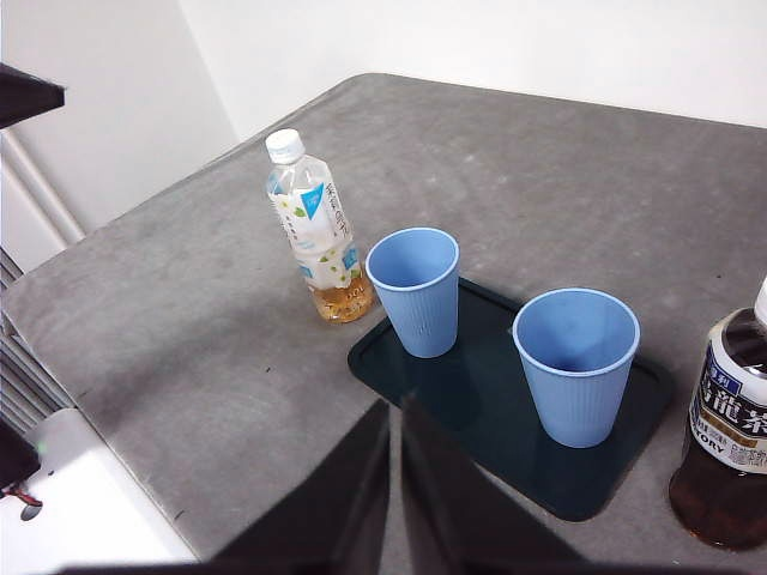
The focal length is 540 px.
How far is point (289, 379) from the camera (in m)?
0.540
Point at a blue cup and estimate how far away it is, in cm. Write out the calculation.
Position in the image: (577, 334)
Opposite edges: (546, 431), (589, 288)
Size in the image = √((589 - 546)² + (431 - 288)²) = 149 px
True size ≈ 11.6 cm
Distance = focal length · true size / size in the image = 540 · 11.6 / 149 = 42.0 cm
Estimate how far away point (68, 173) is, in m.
1.375
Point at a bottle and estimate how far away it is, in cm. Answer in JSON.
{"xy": [302, 192], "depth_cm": 47.3}
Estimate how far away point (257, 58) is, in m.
1.303
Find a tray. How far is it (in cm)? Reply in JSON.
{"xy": [472, 388], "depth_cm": 48.3}
